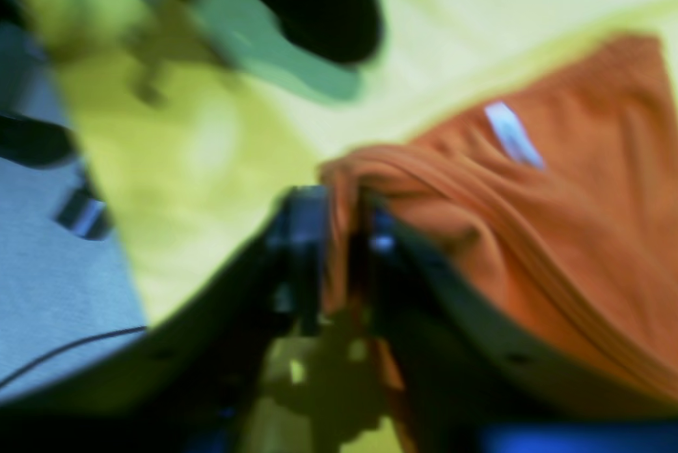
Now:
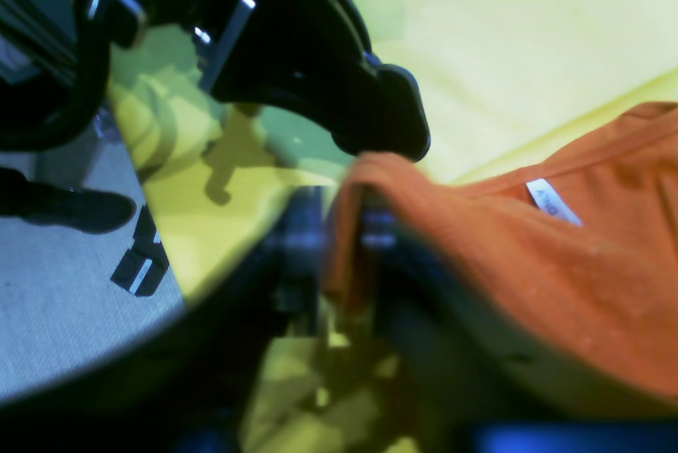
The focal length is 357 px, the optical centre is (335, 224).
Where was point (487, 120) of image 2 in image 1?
[454, 36]
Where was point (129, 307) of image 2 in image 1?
[76, 250]
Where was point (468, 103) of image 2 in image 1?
[436, 16]
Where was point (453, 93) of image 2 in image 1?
[421, 3]
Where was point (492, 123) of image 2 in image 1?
[459, 41]
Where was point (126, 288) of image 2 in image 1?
[71, 230]
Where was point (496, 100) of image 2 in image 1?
[466, 16]
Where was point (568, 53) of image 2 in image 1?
out of view
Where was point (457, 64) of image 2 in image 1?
out of view
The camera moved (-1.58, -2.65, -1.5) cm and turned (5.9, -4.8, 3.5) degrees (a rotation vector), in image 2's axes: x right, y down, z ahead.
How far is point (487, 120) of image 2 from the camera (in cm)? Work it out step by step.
Match in image 1: (454, 36)
Lens distortion: small
Corrected for the turn = (454, 36) rotated by (-5.9, 4.8, -3.5) degrees = (471, 68)
Parallax in y = 68 - 120 = -52 px
Pixels from centre = 68 - 224 = -156 px
Depth = (focal length · move down - pixels from centre · move ahead) / parallax = (357 · (-2.65) - (-156) · (-1.5)) / (-52) = (-946.05 - 234) / (-52) = -1180.05 / (-52) = 22.7 cm
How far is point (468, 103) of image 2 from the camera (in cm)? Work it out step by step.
Match in image 1: (436, 16)
Lens distortion: small
Corrected for the turn = (436, 16) rotated by (-5.9, 4.8, -3.5) degrees = (451, 52)
Parallax in y = 52 - 103 = -51 px
Pixels from centre = 52 - 224 = -172 px
Depth = (focal length · move down - pixels from centre · move ahead) / parallax = (357 · (-2.65) - (-172) · (-1.5)) / (-51) = (-946.05 - 258) / (-51) = -1204.05 / (-51) = 23.6 cm
